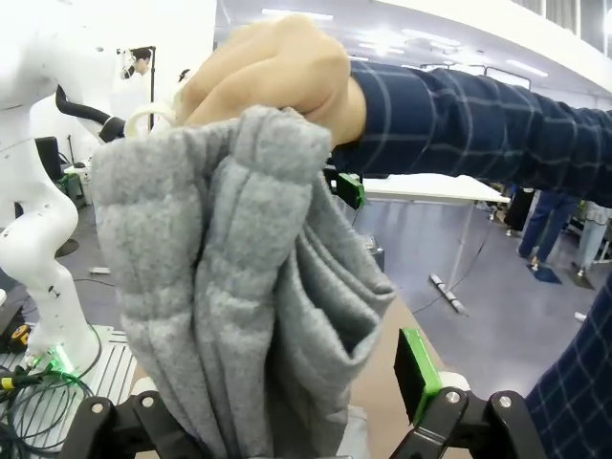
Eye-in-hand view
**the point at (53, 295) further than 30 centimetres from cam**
yes

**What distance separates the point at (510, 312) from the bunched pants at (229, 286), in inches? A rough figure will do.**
106 inches

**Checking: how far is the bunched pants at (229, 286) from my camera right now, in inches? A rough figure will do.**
3 inches

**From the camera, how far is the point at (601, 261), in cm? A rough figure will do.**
300 centimetres

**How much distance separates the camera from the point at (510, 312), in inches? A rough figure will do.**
88 inches

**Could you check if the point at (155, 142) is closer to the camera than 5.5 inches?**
yes

